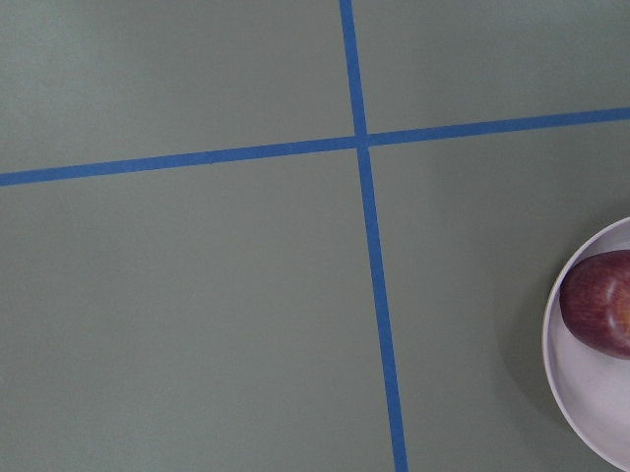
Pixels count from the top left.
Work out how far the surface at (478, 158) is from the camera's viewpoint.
Roughly 0.368 m.
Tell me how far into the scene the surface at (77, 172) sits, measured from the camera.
Roughly 0.364 m.
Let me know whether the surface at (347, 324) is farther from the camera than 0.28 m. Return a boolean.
True
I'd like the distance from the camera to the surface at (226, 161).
Roughly 0.366 m.
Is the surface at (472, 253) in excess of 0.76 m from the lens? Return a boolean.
False
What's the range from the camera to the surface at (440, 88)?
Roughly 0.371 m.
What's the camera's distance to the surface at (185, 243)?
Roughly 0.362 m.
